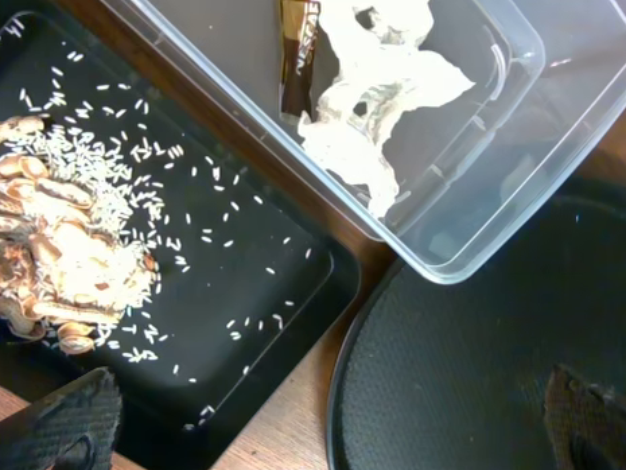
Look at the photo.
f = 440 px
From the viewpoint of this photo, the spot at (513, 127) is 12 in away.
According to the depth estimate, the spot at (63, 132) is 11 in from the camera.
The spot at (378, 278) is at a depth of 13 in.
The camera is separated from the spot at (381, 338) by 13 in.
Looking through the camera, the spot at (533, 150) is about 10 in away.
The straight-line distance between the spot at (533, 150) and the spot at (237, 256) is 8 in.
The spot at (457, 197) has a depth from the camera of 11 in.
